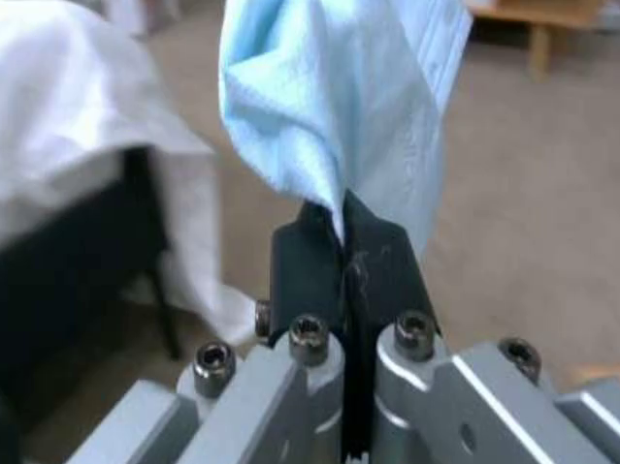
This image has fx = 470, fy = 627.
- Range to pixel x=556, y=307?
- 91.1 cm.
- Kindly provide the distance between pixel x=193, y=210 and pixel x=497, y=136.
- Around 93.2 cm.
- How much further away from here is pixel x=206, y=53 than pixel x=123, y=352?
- Looks like 126.5 cm.
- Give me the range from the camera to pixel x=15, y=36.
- Pixel x=15, y=36 sits about 60.4 cm away.
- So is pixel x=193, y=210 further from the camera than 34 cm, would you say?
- yes
